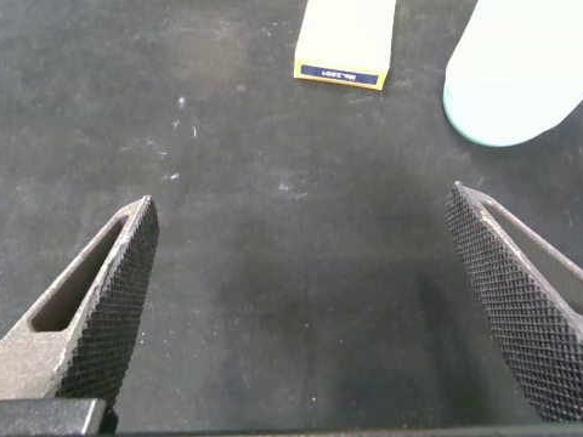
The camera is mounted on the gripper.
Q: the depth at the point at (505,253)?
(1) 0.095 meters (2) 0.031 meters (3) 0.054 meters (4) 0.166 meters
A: 1
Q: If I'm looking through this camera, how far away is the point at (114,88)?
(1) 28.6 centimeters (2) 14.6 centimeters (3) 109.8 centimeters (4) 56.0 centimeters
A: 1
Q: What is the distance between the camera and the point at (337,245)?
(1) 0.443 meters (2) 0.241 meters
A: 2
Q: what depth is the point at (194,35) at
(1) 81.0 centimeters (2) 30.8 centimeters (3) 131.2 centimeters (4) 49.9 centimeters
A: 2
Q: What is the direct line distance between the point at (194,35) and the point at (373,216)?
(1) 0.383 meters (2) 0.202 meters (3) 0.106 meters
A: 2
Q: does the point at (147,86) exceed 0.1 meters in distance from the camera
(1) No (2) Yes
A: 2
